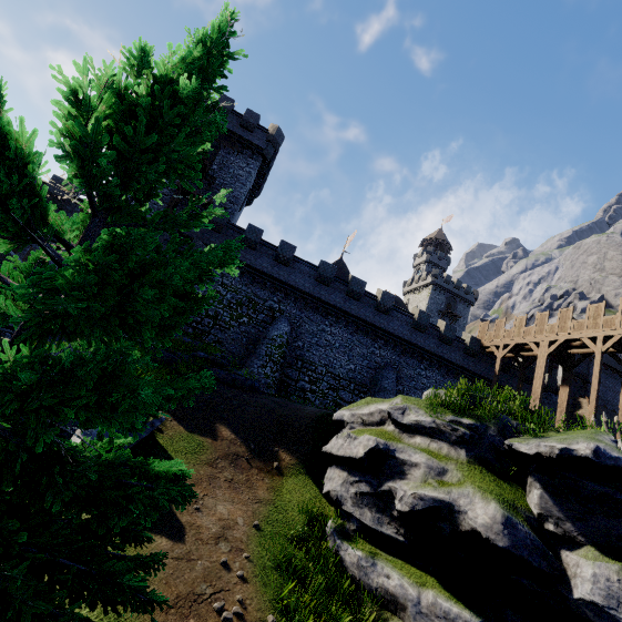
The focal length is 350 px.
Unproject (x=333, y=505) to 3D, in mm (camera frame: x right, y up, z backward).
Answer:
(787, -6913, -12773)

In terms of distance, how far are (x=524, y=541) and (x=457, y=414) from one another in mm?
3878

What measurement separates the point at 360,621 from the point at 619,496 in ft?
24.5

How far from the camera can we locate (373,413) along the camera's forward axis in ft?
44.4

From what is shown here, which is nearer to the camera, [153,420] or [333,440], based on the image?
[153,420]

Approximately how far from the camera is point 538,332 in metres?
28.7

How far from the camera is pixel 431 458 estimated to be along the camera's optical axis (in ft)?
36.2

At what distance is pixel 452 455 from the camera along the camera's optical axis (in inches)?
442

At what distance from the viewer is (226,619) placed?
7880mm

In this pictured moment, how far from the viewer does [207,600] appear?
816 centimetres

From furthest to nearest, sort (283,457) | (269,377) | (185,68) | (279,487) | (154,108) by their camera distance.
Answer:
1. (269,377)
2. (283,457)
3. (279,487)
4. (185,68)
5. (154,108)

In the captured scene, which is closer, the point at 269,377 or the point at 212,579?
the point at 212,579

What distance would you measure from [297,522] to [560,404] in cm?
2492

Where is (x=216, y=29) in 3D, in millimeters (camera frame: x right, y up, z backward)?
(-1430, 4271, -5291)

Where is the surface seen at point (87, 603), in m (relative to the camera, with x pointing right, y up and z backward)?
(-2.11, -2.75, -3.35)

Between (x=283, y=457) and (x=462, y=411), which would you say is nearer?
(x=462, y=411)

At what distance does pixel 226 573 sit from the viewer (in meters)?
9.15

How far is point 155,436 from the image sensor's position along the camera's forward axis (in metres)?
13.6

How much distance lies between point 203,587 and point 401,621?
5385 mm

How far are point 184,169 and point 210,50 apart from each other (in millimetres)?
2128

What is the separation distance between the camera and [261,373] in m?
26.1

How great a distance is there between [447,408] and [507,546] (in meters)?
4.38

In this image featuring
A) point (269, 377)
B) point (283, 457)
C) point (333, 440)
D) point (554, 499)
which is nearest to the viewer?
point (554, 499)
